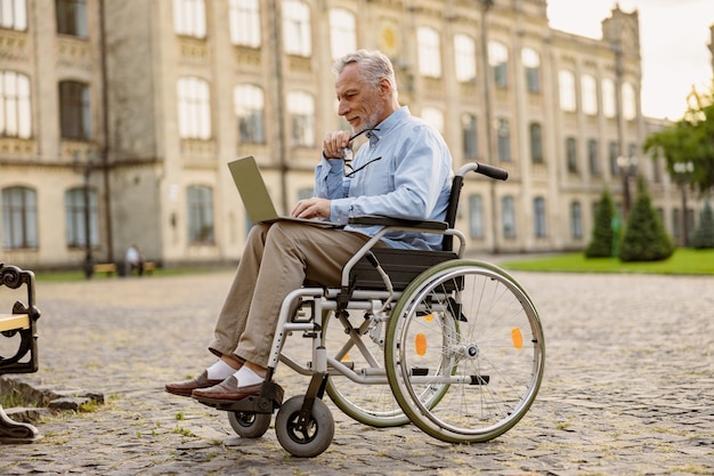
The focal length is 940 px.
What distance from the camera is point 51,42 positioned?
30953 millimetres

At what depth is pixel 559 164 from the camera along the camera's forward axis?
46875 mm

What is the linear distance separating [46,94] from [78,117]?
4.75 feet

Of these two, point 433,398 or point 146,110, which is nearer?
point 433,398

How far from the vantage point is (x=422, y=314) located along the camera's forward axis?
13.3 ft

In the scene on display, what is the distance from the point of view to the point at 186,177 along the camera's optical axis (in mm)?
31828

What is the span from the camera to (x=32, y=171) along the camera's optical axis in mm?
30203

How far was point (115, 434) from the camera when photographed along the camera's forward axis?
172 inches

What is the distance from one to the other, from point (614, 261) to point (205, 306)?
18014 mm

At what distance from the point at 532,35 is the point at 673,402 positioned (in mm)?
42763

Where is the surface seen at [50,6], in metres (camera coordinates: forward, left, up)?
(30.91, 10.05, 7.60)

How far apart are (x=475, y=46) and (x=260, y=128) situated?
43.4ft

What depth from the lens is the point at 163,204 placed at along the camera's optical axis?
31062mm

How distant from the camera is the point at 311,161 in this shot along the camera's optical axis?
35.5m

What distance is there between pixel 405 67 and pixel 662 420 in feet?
118

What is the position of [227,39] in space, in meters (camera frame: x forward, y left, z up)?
(33.19, 4.56, 6.99)

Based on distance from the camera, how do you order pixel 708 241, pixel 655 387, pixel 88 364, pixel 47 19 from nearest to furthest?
1. pixel 655 387
2. pixel 88 364
3. pixel 47 19
4. pixel 708 241

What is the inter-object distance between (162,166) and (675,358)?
85.9 feet

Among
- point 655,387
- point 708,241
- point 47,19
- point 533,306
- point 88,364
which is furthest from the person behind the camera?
point 708,241

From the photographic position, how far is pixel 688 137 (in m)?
41.6

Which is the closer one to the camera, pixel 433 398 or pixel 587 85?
pixel 433 398

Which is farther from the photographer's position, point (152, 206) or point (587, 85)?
point (587, 85)

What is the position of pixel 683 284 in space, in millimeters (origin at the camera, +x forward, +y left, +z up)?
(17172, -5958, -853)
